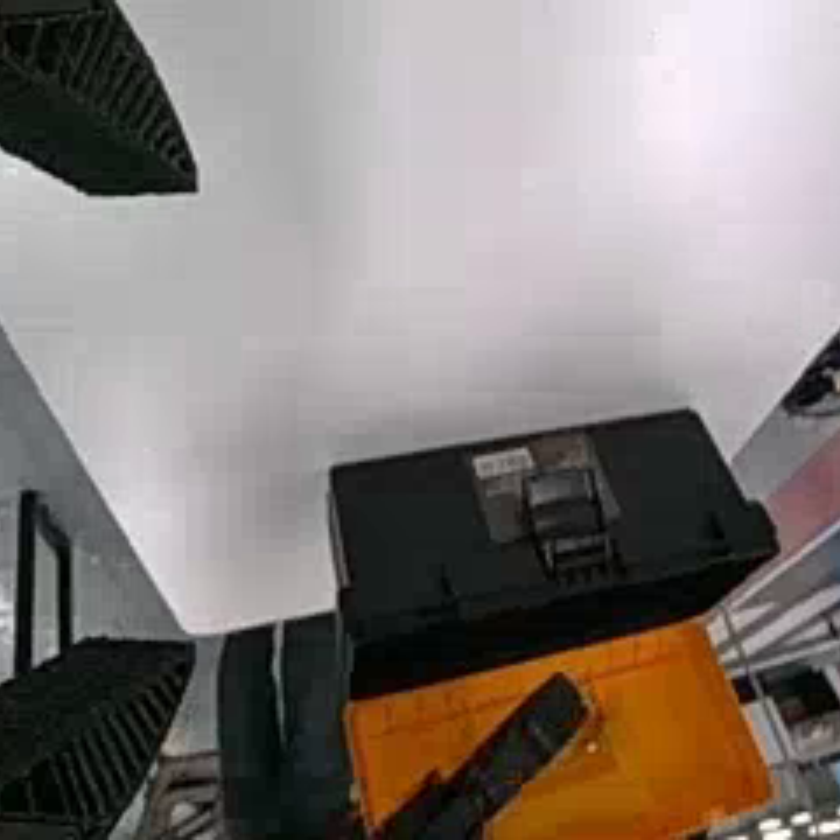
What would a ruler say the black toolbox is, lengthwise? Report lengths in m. 0.342
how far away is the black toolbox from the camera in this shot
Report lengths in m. 0.570
